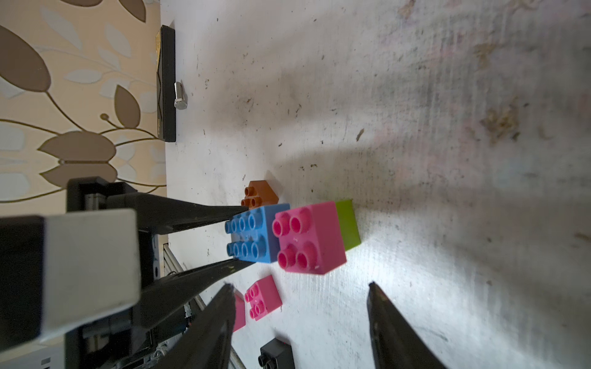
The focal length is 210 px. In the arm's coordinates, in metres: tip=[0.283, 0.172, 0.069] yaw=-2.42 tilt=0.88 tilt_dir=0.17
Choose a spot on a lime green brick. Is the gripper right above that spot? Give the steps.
Lime green brick: pixel (349, 232)
Where the gripper would land: (371, 257)
Offset right in the picture ≈ -0.010 m
Offset up in the picture ≈ 0.016 m
Picture right, in the arm's axes = (cos(yaw), sin(yaw)) = (cos(-2.42), sin(-2.42)) = (-0.751, -0.661)
Picture up, in the arm's axes = (-sin(yaw), cos(yaw)) = (0.661, -0.751)
Move = offset right · picture right + offset up · picture up = -0.010 · (-0.751, -0.661) + 0.016 · (0.661, -0.751) = (0.018, -0.005) m
Goal = tip + move = (0.283, 0.172) + (0.018, -0.005) = (0.301, 0.167) m
Length of the move = √(0.018² + (-0.005)²) = 0.019 m
Lined up (within 0.02 m)? 0.019 < 0.02, so yes
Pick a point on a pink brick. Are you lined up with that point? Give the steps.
Pink brick: pixel (306, 228)
Where the gripper would land: (371, 257)
Offset right in the picture ≈ -0.007 m
Offset up in the picture ≈ 0.026 m
Picture right, in the arm's axes = (cos(yaw), sin(yaw)) = (cos(-2.42), sin(-2.42)) = (-0.751, -0.661)
Picture up, in the arm's axes = (-sin(yaw), cos(yaw)) = (0.661, -0.751)
Move = offset right · picture right + offset up · picture up = -0.007 · (-0.751, -0.661) + 0.026 · (0.661, -0.751) = (0.022, -0.015) m
Goal = tip + move = (0.283, 0.172) + (0.022, -0.015) = (0.305, 0.157) m
Length of the move = √(0.022² + (-0.015)²) = 0.027 m
Lined up (within 0.02 m)? 0.027 ≥ 0.02, so no
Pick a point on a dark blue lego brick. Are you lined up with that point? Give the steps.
Dark blue lego brick: pixel (253, 245)
Where the gripper would land: (371, 257)
Offset right in the picture ≈ -0.061 m
Offset up in the picture ≈ 0.005 m
Picture right, in the arm's axes = (cos(yaw), sin(yaw)) = (cos(-2.42), sin(-2.42)) = (-0.751, -0.661)
Picture up, in the arm's axes = (-sin(yaw), cos(yaw)) = (0.661, -0.751)
Move = offset right · picture right + offset up · picture up = -0.061 · (-0.751, -0.661) + 0.005 · (0.661, -0.751) = (0.049, 0.037) m
Goal = tip + move = (0.283, 0.172) + (0.049, 0.037) = (0.332, 0.209) m
Length of the move = √(0.049² + 0.037²) = 0.061 m
Lined up (within 0.02 m)? 0.061 ≥ 0.02, so no
